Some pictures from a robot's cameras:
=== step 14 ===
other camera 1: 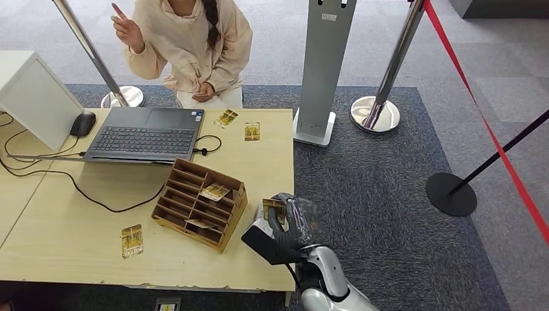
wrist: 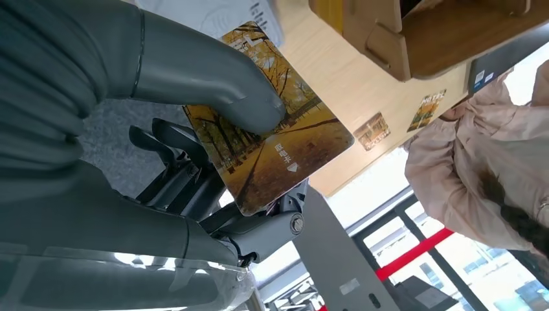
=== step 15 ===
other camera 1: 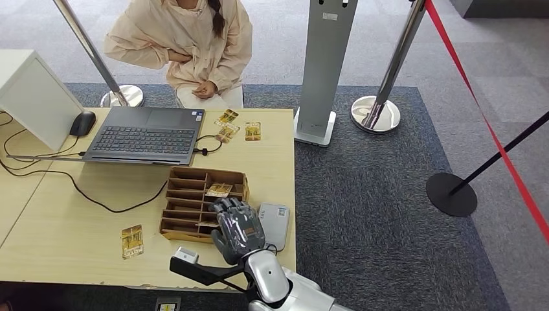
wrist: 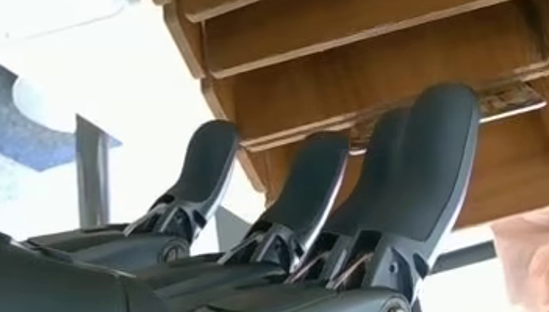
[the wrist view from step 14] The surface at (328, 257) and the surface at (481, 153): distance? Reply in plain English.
Just about 21.9 in.
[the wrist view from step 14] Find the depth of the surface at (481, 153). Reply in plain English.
I'd say 27.3 in.
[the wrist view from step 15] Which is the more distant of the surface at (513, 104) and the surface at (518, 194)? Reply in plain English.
The surface at (518, 194) lies farther out.
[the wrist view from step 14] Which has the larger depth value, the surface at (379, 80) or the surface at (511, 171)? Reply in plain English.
Probably the surface at (511, 171).
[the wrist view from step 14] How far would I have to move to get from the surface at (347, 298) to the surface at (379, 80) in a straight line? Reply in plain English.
About 29.4 in apart.
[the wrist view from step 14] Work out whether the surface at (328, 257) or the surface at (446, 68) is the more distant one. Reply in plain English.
Looks like the surface at (328, 257).
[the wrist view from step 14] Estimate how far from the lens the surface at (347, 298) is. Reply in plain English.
It's about 34.5 in away.
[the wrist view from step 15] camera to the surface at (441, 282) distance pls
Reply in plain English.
Its depth is about 132.9 in.
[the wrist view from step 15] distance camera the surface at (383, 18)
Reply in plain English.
6.8 in from the camera.
